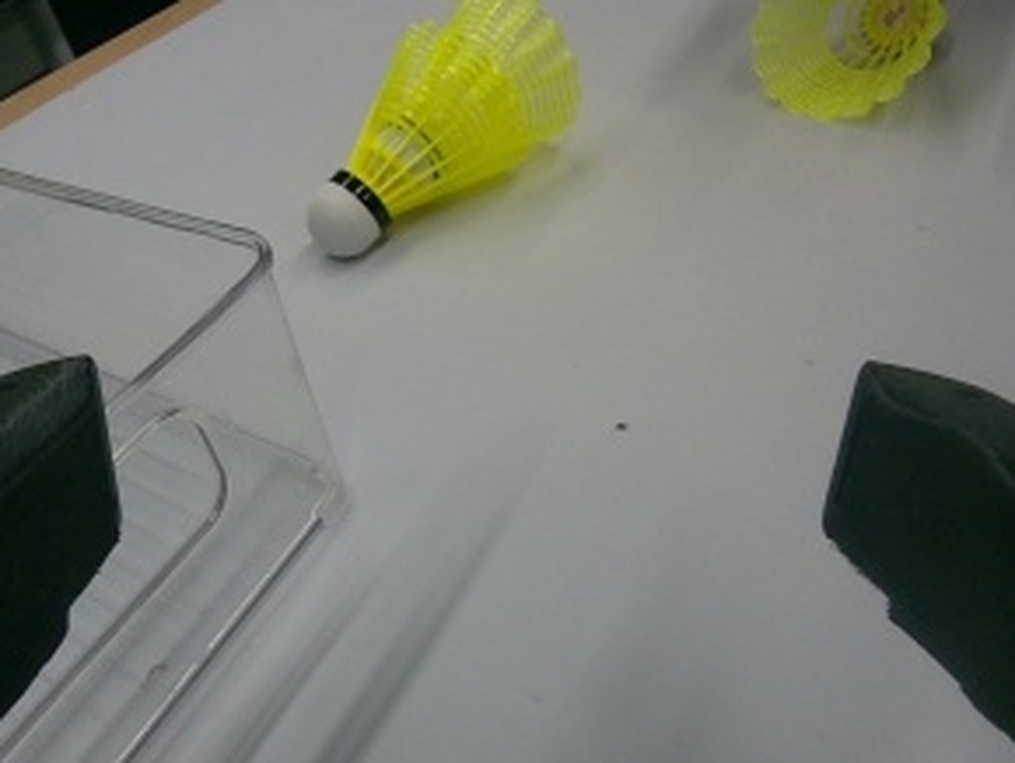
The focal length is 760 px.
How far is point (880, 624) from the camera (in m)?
0.154
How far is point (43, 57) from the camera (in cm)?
167.9
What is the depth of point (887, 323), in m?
0.214
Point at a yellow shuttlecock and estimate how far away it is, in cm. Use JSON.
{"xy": [477, 96], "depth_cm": 26.6}
